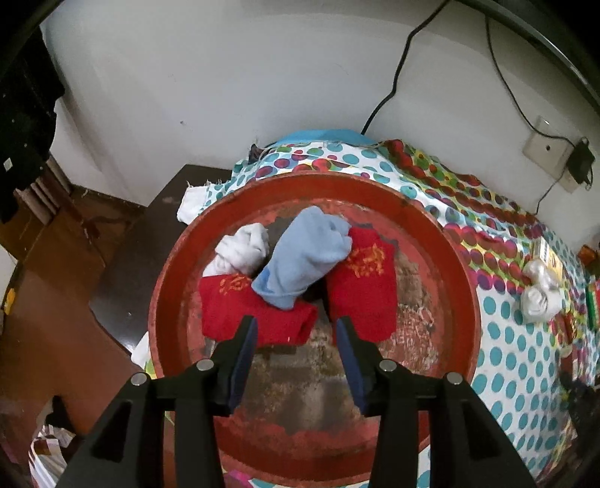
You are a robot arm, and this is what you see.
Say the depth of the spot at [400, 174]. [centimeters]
It's roughly 30.3 cm from the lens.

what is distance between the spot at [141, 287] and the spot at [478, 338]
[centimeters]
54.9 cm

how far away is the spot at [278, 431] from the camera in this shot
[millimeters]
I'd say 163 mm.

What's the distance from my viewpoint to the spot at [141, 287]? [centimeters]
39.7 cm or so.

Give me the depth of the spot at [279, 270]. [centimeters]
Close to 17.0 cm.

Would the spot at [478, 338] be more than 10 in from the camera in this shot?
Nope

